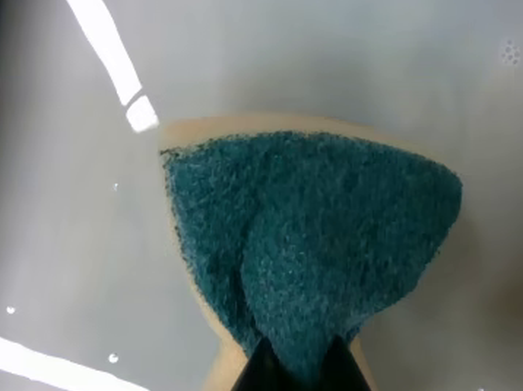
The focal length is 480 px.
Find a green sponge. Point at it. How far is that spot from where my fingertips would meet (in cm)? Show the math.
Where the fingertips would meet: at (299, 361), depth ≈ 9.5 cm
Green sponge: at (314, 212), depth ≈ 9.9 cm
Ahead = object depth − fingertip depth = 9.9 − 9.5 = 0.4 cm
Right of the fingertips ≈ 0.3 cm
Down from the fingertips ≈ -3.0 cm
Straight-line distance = √(ahead² + right² + down²) = √(0.4² + 0.3² + (-3.0)²) = 3.0 cm
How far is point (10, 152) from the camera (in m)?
0.120
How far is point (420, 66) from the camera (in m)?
0.120
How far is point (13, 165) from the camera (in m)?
0.120
